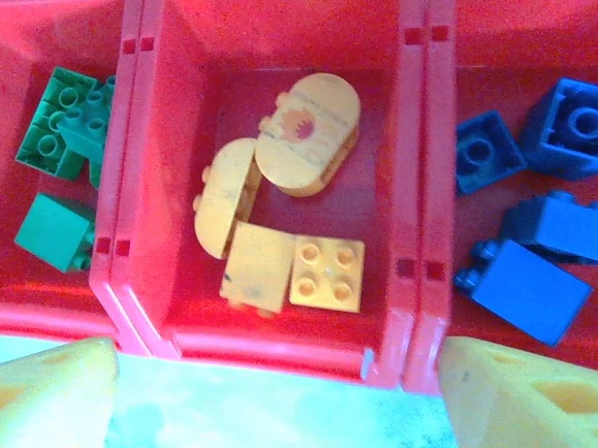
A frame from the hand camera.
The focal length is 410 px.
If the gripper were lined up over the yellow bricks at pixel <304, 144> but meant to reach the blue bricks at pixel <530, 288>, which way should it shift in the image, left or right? Right.
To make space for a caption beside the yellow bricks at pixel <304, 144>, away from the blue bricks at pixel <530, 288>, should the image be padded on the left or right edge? Left.
